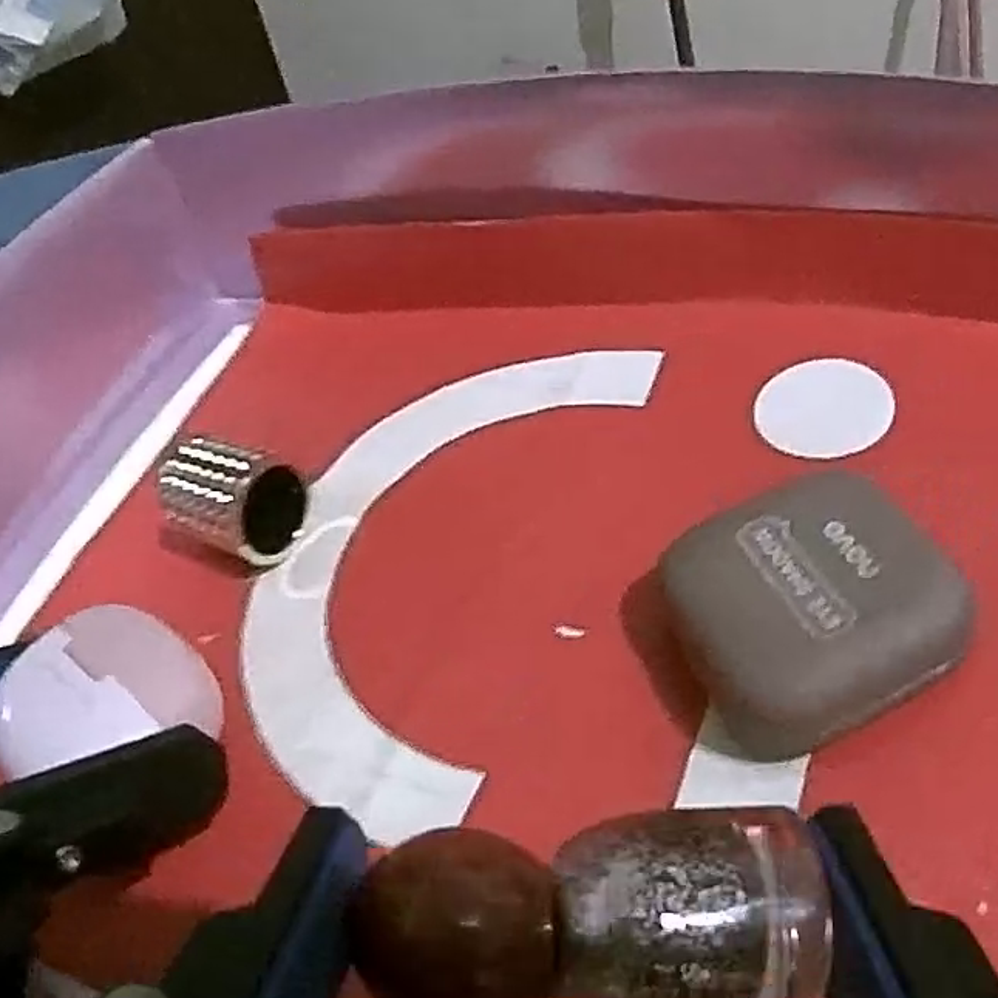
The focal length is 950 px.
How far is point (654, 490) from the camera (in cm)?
20.6
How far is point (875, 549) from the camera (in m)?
0.158
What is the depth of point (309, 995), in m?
0.090
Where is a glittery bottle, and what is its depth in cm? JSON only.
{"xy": [700, 929], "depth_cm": 9.6}
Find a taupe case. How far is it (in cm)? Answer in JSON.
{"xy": [816, 615], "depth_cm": 15.3}
